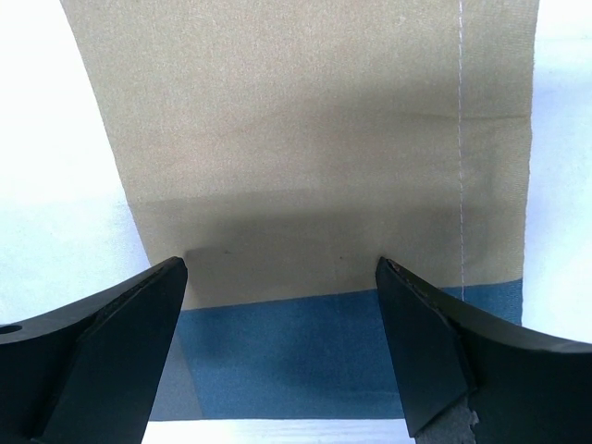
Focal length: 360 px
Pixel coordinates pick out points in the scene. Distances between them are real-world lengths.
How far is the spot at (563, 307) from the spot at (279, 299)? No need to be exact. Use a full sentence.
The vector from the spot at (563, 307) to the spot at (279, 299) has a length of 12 cm.
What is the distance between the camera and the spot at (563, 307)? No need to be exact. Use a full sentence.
The distance from the camera to the spot at (563, 307) comes out to 14 cm.
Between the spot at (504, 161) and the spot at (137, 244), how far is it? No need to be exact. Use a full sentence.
From the spot at (137, 244) to the spot at (504, 161) it is 15 cm.
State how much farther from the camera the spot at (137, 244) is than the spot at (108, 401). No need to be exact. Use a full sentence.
The depth of the spot at (137, 244) exceeds that of the spot at (108, 401) by 6 cm.
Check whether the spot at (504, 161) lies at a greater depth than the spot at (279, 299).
no
